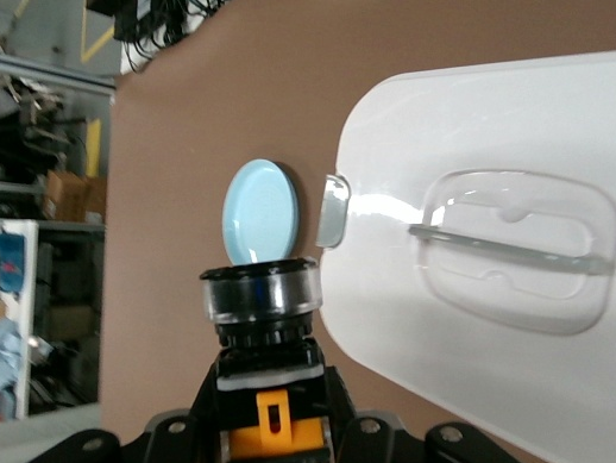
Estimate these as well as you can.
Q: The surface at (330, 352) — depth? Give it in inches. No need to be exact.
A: 23 inches
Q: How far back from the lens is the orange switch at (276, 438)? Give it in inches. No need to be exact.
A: 5 inches
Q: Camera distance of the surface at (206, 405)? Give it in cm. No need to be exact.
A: 13 centimeters
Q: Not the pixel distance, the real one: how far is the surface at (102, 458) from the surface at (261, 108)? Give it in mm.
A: 688 millimeters
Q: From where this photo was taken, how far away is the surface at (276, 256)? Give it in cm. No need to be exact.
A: 68 centimeters
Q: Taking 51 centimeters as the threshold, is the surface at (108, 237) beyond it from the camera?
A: yes
